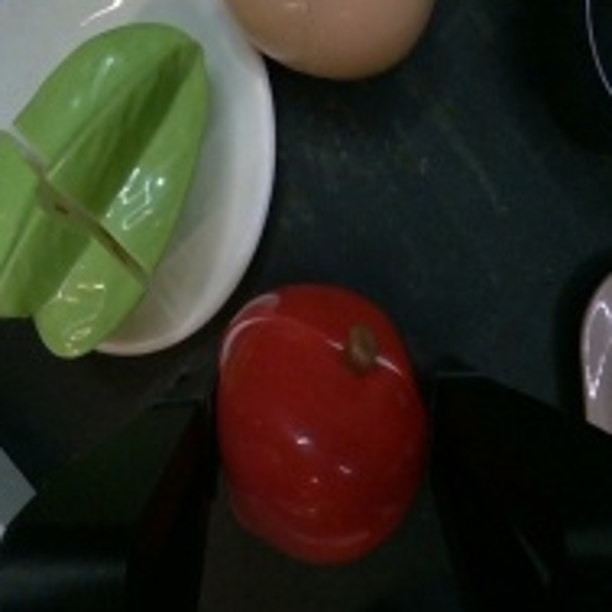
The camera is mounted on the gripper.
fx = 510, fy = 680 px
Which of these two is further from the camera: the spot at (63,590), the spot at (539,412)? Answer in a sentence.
Between the spot at (63,590) and the spot at (539,412), the one lying at greater depth is the spot at (539,412).
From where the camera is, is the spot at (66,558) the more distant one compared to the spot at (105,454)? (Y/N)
N
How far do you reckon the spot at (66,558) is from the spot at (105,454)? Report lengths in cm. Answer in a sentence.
A string stretched from the spot at (66,558) to the spot at (105,454) would measure 2.2 centimetres.
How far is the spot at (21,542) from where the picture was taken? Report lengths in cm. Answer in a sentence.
From where the picture was taken, the spot at (21,542) is about 7.0 centimetres away.
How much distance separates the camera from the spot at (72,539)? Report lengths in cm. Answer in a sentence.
The camera sees the spot at (72,539) at a depth of 7.1 centimetres.
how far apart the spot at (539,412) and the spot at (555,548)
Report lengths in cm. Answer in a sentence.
The actual distance between the spot at (539,412) and the spot at (555,548) is close to 2.6 centimetres.
